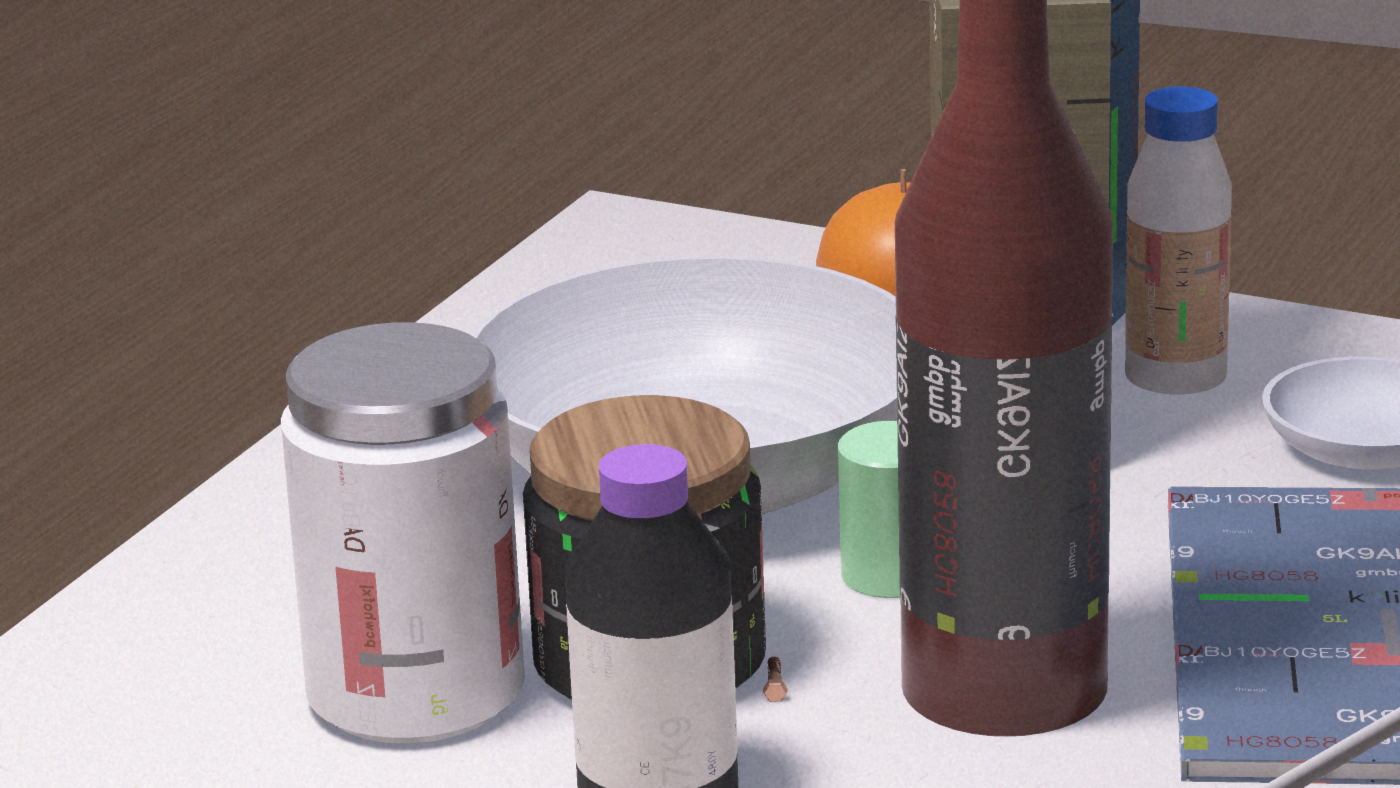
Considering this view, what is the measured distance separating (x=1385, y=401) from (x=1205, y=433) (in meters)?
0.077

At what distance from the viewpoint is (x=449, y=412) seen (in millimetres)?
1335

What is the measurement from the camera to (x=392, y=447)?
1.334 metres

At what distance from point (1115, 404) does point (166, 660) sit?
0.427 m

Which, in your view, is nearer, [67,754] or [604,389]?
[67,754]

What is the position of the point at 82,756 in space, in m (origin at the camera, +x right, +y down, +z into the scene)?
(-0.224, 0.132, 1.387)

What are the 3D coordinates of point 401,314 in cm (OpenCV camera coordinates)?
(-30.0, -8.0, 383.7)

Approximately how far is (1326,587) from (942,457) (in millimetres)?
196

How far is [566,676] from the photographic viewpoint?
1398mm

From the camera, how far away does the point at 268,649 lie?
145.5 cm

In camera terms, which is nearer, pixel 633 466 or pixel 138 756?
pixel 633 466

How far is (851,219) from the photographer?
1.650 meters

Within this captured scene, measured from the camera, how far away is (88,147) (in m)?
4.282

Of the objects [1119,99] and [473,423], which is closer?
[473,423]

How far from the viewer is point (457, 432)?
134.2 cm

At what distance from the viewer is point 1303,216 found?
3981 millimetres

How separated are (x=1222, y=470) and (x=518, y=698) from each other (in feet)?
1.075

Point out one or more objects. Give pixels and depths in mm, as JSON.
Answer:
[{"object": "bolt", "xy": [774, 681], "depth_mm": 1403}, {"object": "bowl", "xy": [711, 351], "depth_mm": 1633}]
